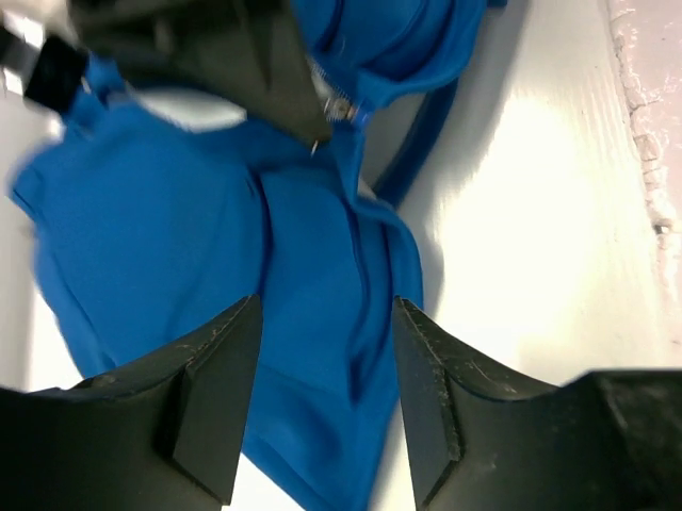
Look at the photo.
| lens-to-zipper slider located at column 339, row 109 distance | 21.3 cm |
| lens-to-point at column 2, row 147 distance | 61.4 cm |
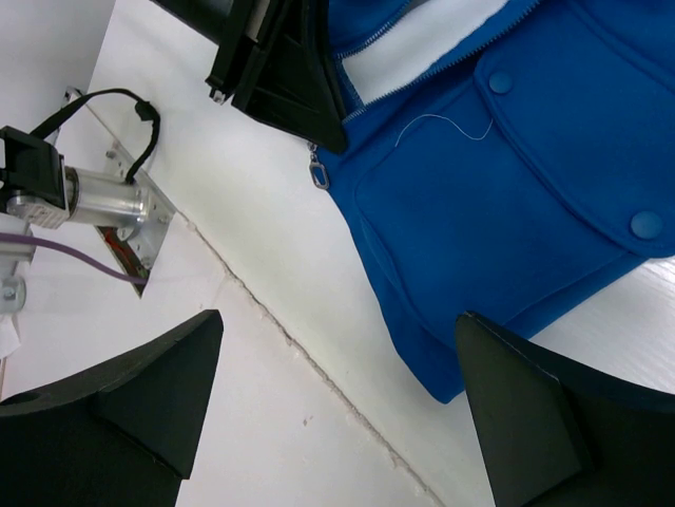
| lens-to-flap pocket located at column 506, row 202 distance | 24.7 cm |
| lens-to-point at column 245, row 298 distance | 40.9 cm |
